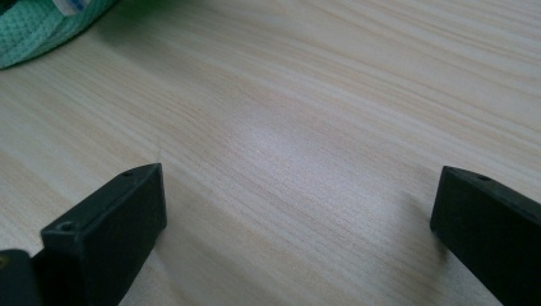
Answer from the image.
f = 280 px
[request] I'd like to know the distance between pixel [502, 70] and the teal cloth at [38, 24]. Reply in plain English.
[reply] The segment joining pixel [502, 70] and the teal cloth at [38, 24] has a length of 21.6 cm.
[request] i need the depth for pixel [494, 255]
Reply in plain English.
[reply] Pixel [494, 255] sits 6.5 cm from the camera.
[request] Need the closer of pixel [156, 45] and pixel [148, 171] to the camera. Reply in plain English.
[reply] Between pixel [156, 45] and pixel [148, 171], the lens is nearest to pixel [148, 171].
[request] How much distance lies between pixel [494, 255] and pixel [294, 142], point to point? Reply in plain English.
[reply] Going straight from pixel [494, 255] to pixel [294, 142] covers 7.0 cm.
